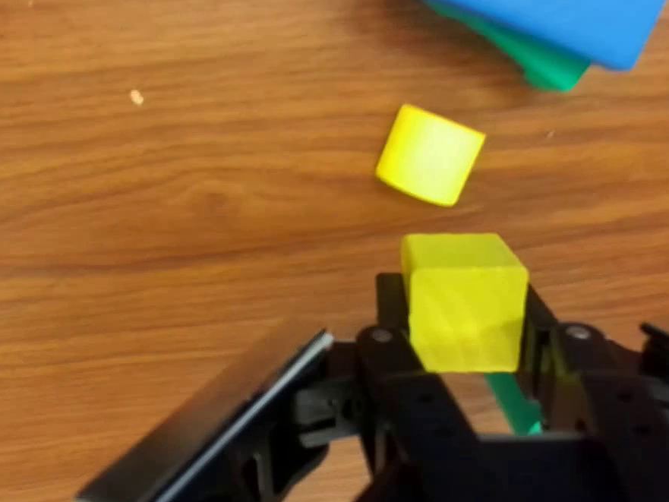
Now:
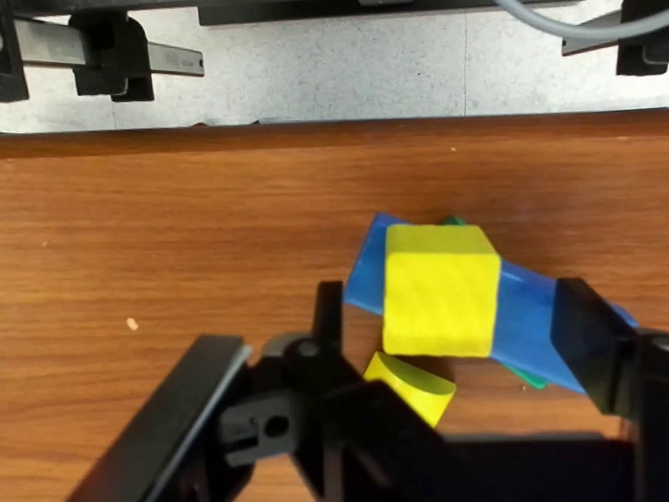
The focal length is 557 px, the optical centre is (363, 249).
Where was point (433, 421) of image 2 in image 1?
[470, 168]
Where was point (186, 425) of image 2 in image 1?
on the gripper
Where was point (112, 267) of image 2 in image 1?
[110, 28]
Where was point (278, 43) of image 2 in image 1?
out of view
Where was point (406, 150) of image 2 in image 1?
out of view
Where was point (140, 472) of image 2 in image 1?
on the gripper
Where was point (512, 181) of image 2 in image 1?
out of view
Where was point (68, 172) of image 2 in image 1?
out of view
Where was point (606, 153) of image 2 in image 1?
out of view
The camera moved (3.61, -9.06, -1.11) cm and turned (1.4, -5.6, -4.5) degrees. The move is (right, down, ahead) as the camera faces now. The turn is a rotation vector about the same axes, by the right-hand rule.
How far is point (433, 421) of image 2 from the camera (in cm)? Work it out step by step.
In image 1: (470, 168)
Lens distortion: small
Corrected for the turn = (470, 168) rotated by (-1.4, 5.6, 4.5) degrees = (533, 191)
Shift in y = 191 − 421 = -230 px
Pixels from centre = 191 − 249 = -58 px
Depth = (focal length × move down − pixels from centre × move ahead) ÷ shift = (557 × (-9.06) − (-58) × (-1.11)) ÷ (-230) = (-5046.42 − 64.38) ÷ (-230) = -5110.8 ÷ (-230) = 22.2 cm
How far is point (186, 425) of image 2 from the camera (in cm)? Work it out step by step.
In image 1: it moves with the camera, so can't triangulate
Estimated depth ≈ 9.4 cm
